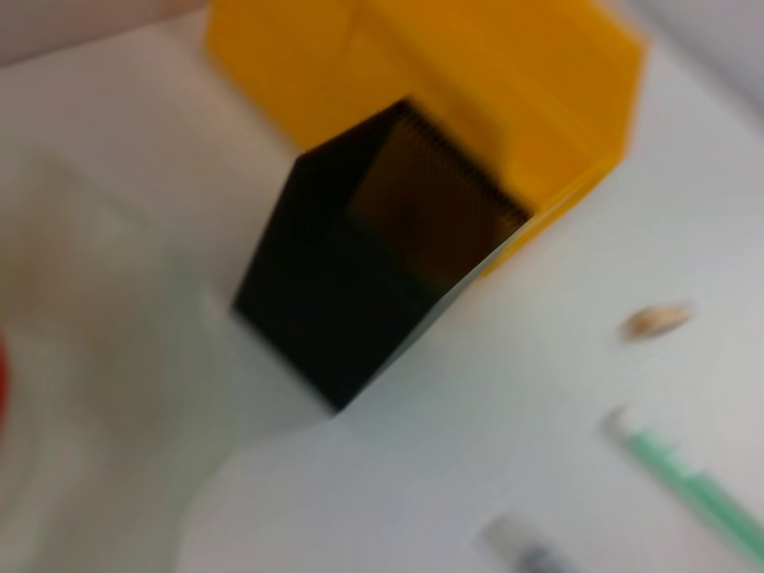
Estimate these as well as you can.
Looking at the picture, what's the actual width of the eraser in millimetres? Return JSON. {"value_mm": 18}
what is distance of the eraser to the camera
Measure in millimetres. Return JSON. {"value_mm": 417}
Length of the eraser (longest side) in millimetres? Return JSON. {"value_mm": 40}
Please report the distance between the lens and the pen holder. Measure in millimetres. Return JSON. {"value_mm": 281}
